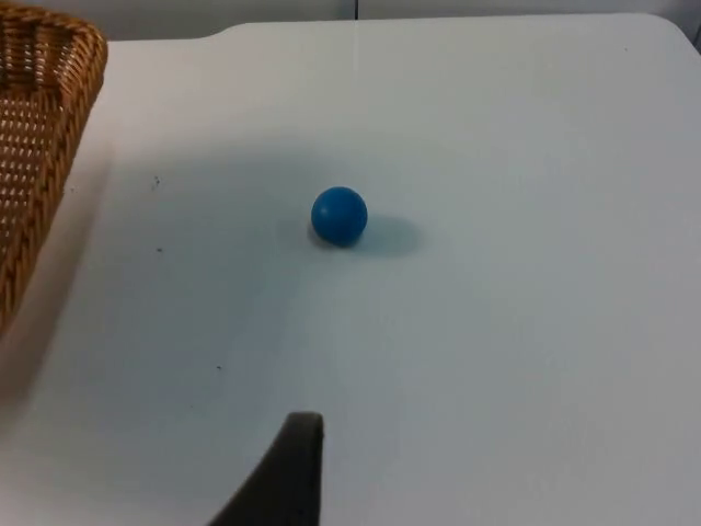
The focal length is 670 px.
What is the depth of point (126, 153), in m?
0.557
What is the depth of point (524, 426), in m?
0.406
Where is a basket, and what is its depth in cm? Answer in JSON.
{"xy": [44, 122], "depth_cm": 50.7}
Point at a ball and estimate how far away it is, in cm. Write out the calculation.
Pixel: (337, 215)
Edge pixels: (326, 242), (352, 190)
Size in the image = √((352 - 326)² + (242 - 190)²) = 58 px
Actual size ≈ 4.2 cm
Distance from the camera = focal length · actual size / size in the image = 670 · 4.2 / 58 = 48.5 cm
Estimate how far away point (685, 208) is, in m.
0.529
